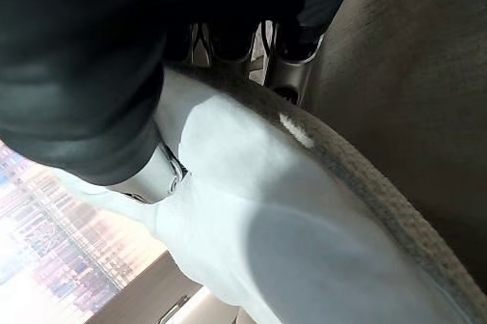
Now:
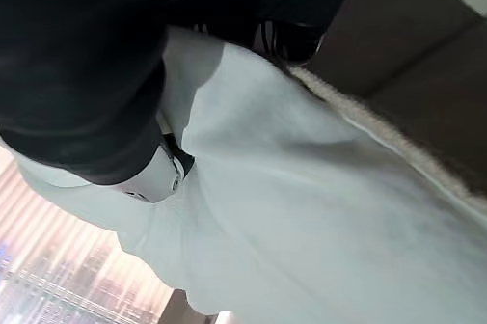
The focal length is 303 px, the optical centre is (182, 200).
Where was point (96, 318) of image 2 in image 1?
[82, 253]
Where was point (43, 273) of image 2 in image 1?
[50, 193]
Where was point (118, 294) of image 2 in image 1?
[108, 239]
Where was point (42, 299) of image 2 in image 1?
[40, 216]
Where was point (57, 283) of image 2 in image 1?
[59, 206]
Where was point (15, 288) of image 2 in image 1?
[20, 196]
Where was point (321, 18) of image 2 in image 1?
on the gripper
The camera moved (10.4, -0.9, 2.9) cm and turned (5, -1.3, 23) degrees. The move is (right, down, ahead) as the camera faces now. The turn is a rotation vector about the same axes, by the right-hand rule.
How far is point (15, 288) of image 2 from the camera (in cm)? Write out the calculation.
Same point in image 1: (20, 196)
Lens distortion: small
With the camera's turn undone = (20, 196) rotated by (-5, 1.3, -23) degrees = (43, 284)
Disparity in x = 43 - 15 = 28 px
Pixels from centre = 43 - 182 = -139 px
Depth = (focal length * move right - pixels from centre * move ahead) / disparity = (303 * 10.4 - (-139) * 2.9) / 28 = (3151.2 - (-403.1)) / 28 = 3554.3 / 28 = 126.9 cm
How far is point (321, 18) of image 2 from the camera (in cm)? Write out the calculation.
Same point in image 1: it moves with the camera, so can't triangulate
Depth: about 7.4 cm
